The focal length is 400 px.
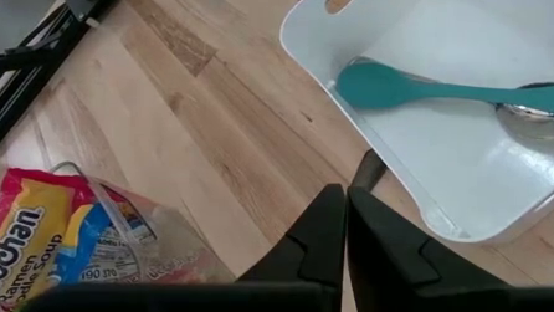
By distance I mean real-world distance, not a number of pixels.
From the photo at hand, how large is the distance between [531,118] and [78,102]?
1.806 ft

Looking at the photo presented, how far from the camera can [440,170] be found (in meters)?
0.265

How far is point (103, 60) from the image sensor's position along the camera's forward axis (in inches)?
22.76

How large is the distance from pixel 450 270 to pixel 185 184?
0.358m

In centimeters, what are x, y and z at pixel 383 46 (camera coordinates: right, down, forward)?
(8.7, -8.9, 31.8)

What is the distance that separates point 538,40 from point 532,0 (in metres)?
0.032

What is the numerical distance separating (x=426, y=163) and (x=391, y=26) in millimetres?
120

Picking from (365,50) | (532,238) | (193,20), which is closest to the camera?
(532,238)

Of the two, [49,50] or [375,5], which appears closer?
[375,5]

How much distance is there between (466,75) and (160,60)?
0.361 m

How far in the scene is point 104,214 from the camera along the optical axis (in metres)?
0.281

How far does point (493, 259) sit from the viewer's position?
0.762 feet

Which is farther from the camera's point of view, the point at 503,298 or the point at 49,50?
the point at 49,50

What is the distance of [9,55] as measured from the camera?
617 millimetres

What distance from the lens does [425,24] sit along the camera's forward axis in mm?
304

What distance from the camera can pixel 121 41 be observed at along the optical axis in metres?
0.569

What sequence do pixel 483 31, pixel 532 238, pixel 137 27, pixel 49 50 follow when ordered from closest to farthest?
pixel 532 238, pixel 483 31, pixel 137 27, pixel 49 50

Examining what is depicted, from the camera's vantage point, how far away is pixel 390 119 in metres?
0.295

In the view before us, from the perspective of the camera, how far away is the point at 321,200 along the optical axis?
0.092 m

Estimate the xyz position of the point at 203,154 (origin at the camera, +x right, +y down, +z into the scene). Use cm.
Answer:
(-7.1, -0.2, 40.1)

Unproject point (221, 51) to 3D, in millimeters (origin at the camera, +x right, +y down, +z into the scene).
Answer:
(-59, -113, 438)

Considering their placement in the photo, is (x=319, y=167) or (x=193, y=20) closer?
(x=319, y=167)

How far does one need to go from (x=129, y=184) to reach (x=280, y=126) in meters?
0.193
